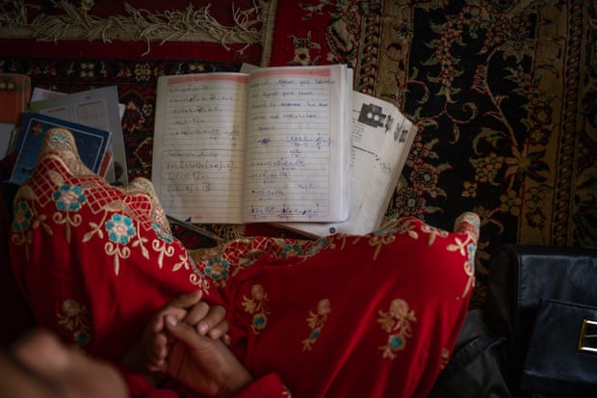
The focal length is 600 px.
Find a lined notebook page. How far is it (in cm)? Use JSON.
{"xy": [295, 145], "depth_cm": 79.8}
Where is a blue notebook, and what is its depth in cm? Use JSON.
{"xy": [35, 139], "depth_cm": 81.8}
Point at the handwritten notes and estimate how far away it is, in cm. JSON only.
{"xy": [252, 145], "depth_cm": 80.8}
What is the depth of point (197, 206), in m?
0.821
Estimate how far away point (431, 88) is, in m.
0.840
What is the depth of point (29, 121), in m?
0.826
